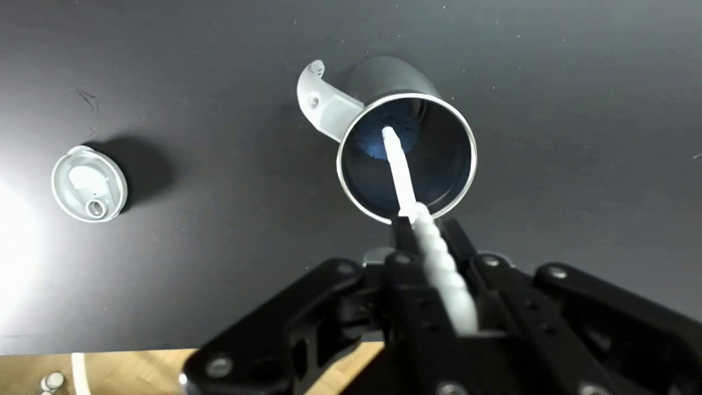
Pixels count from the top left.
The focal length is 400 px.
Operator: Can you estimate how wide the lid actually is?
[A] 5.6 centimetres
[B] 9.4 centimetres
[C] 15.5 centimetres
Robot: B
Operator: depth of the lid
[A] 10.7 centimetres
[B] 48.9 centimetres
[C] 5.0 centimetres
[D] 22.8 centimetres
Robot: B
